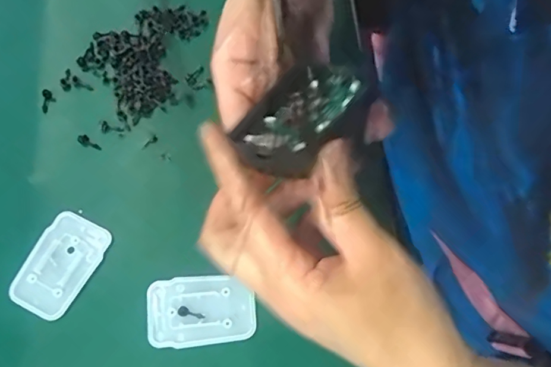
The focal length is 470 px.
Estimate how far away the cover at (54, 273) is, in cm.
32.2
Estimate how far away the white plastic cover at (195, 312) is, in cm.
31.1
